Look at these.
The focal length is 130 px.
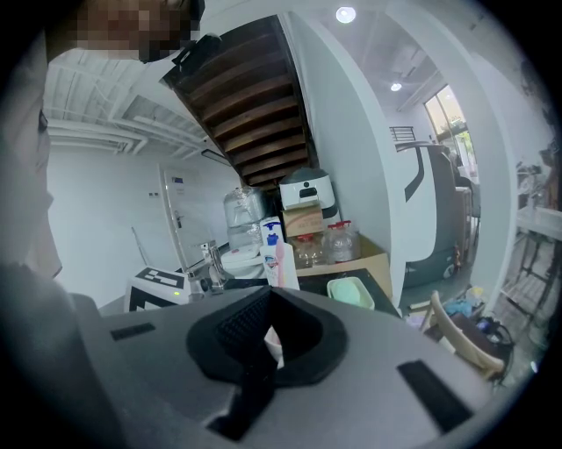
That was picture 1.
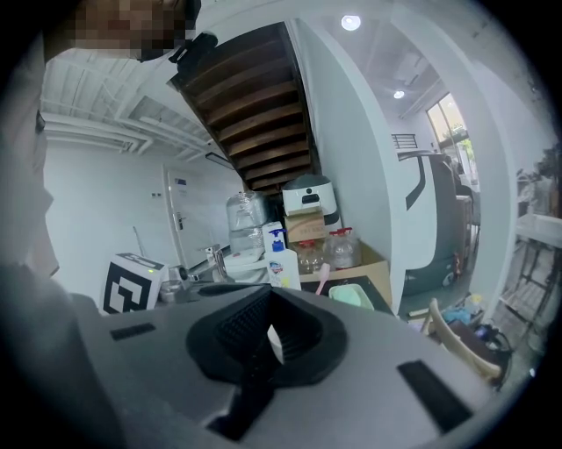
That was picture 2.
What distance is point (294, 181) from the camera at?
1.25m
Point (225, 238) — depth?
3.36m
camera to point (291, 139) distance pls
1.68m
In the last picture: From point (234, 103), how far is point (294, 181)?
1.21m
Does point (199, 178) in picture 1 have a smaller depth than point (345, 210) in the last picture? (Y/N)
N
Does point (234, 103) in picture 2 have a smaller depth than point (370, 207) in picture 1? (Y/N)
N
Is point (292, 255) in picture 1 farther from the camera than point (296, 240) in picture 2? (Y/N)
N
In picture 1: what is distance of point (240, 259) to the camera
1.09m
